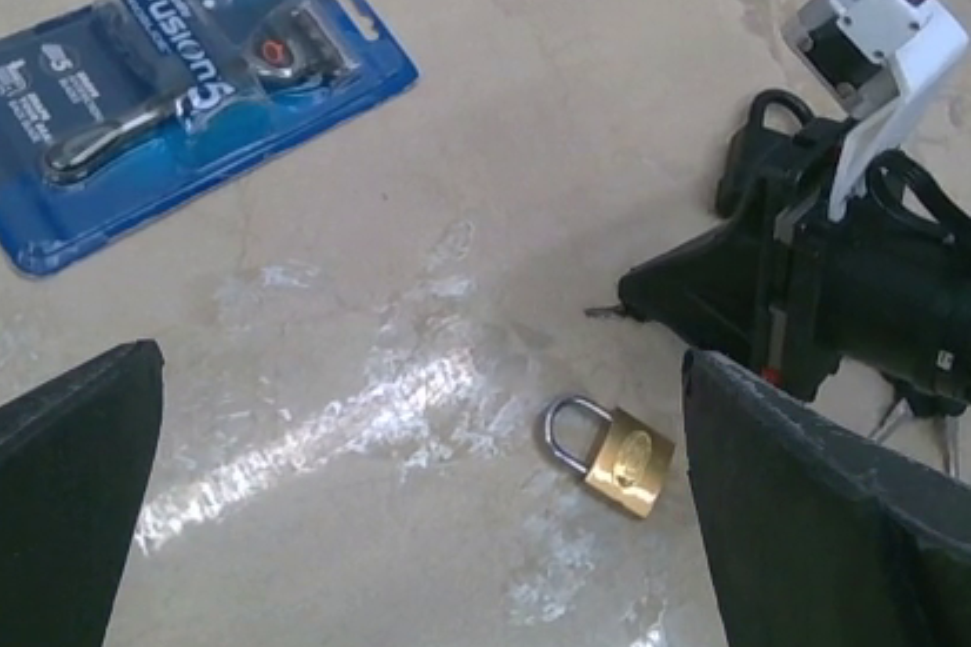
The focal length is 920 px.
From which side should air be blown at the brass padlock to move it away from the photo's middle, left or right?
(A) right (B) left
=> (B) left
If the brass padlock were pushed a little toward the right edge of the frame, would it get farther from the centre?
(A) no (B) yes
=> (B) yes
